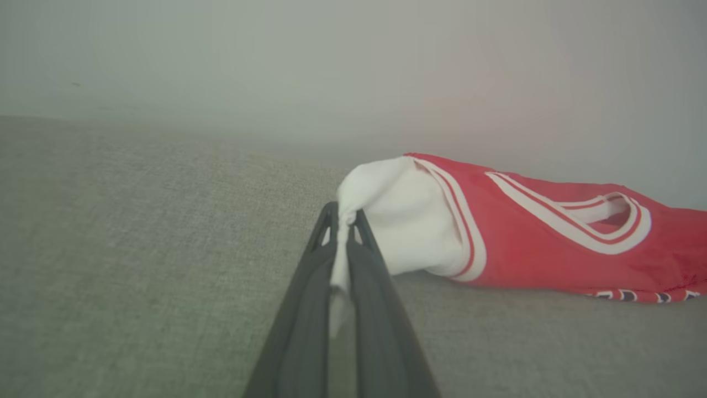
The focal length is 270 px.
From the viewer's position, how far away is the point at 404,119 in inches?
13.07

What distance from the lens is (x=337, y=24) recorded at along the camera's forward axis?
26.9 centimetres

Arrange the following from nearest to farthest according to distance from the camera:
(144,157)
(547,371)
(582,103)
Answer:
1. (547,371)
2. (144,157)
3. (582,103)

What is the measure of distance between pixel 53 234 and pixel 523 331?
0.25 m

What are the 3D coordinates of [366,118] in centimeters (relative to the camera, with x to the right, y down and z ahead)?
(1.8, -8.9, 33.4)

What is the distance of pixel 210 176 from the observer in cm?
18.6

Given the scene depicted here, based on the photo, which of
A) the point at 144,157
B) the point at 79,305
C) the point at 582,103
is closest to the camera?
the point at 79,305

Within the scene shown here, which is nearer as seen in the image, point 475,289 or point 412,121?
point 475,289

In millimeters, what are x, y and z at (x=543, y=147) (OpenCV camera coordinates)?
(250, -55, 345)

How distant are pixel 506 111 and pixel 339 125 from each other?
0.20 meters

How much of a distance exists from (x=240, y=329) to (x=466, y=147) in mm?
329

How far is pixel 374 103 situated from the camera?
321mm

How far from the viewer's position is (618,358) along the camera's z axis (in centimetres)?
14.6

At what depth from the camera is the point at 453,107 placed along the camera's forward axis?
0.32 meters

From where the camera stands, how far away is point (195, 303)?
0.12 m

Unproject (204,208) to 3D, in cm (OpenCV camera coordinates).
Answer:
(-8.9, 1.1, 16.3)

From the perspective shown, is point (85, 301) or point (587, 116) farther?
point (587, 116)

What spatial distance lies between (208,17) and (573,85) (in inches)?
15.73

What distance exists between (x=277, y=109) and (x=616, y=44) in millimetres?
374

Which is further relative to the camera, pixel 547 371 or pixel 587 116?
pixel 587 116

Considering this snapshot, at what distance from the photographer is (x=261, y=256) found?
146 mm

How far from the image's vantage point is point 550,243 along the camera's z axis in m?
0.17

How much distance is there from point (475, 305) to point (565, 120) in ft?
0.96
